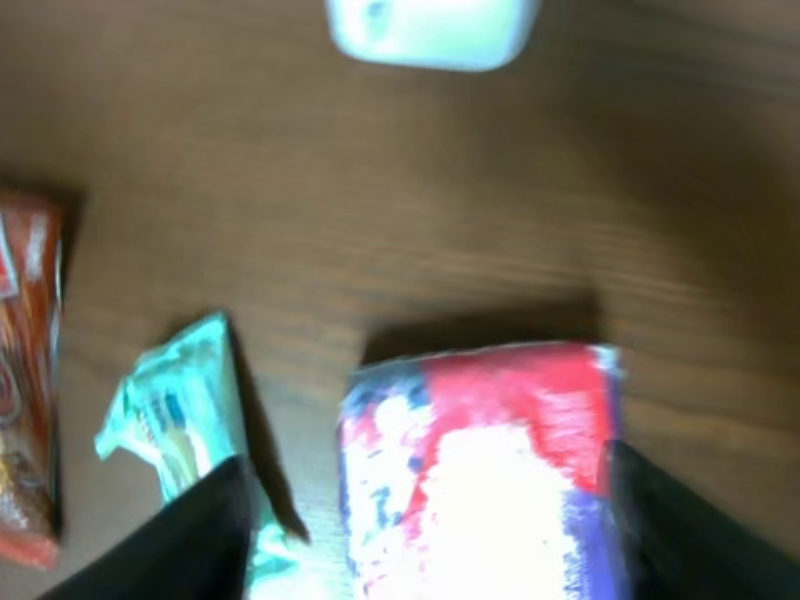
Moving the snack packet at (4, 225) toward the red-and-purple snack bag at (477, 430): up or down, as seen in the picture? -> Down.
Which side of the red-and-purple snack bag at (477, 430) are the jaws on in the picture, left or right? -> Left.
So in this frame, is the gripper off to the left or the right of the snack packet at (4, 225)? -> Right.
